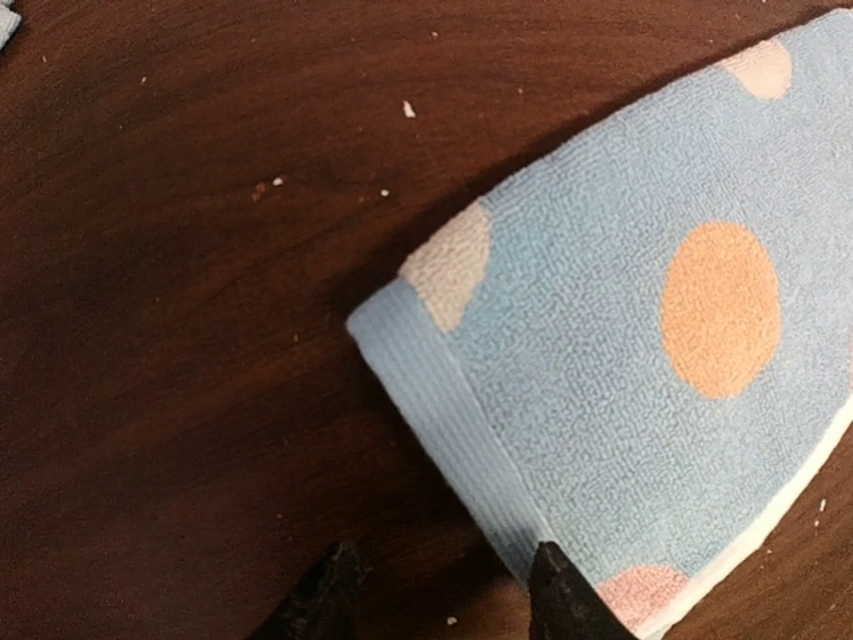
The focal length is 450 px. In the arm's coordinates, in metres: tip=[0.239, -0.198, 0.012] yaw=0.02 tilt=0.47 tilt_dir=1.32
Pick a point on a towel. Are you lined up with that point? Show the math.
Towel: at (611, 352)
Where the gripper would land: (439, 555)
Error right in the picture ≈ 0.040 m
Error up in the picture ≈ 0.049 m
Picture right, in the arm's axes = (cos(yaw), sin(yaw)) = (cos(0.02), sin(0.02)) = (1.000, 0.020)
Picture up, in the arm's axes = (-sin(yaw), cos(yaw)) = (-0.020, 1.000)
Move = error right * picture right + error up * picture up = 0.040 * (1.000, 0.020) + 0.049 * (-0.020, 1.000) = (0.039, 0.050) m
New position = tip + move = (0.239, -0.198) + (0.039, 0.050) = (0.278, -0.148) m
Length of the move = sqrt(0.039^2 + 0.050^2) = 0.063 m
Lined up (within 0.02 m)? 0.063 >= 0.02, so no
